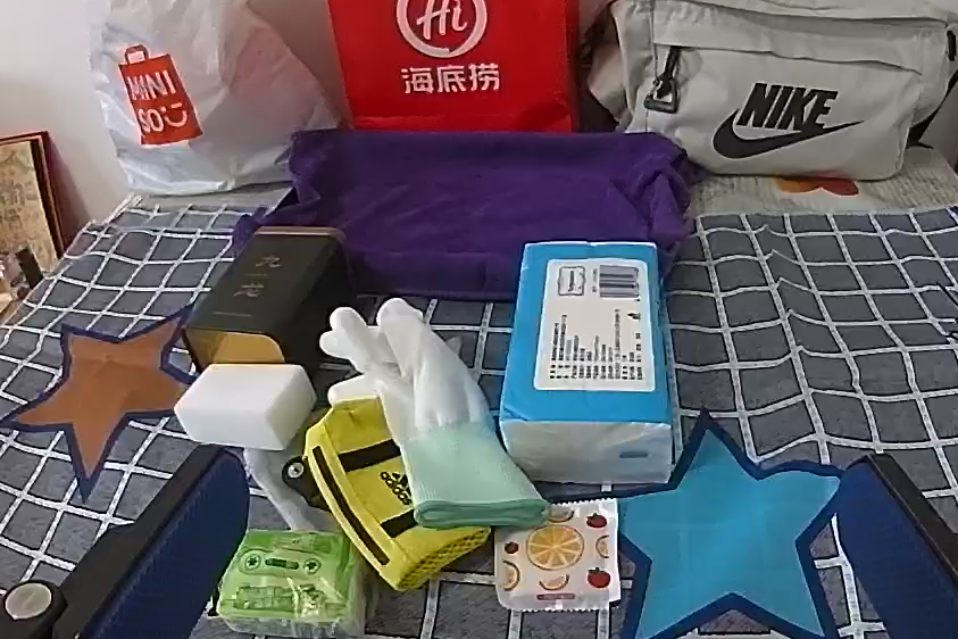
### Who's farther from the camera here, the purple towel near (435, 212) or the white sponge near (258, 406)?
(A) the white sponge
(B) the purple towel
(B)

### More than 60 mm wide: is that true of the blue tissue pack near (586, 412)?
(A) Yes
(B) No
(A)

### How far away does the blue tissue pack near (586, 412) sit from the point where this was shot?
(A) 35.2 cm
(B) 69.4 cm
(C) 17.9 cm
(A)

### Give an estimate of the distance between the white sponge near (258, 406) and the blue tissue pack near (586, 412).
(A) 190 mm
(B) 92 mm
(A)

